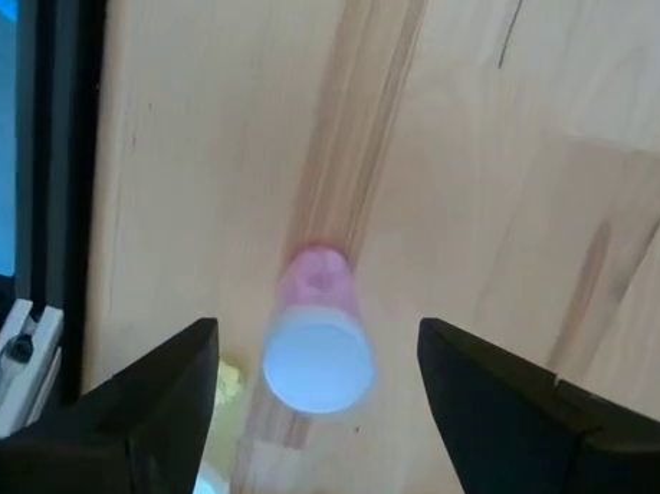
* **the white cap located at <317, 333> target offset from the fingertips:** 0.004 metres left, 0.004 metres up, 0.007 metres back
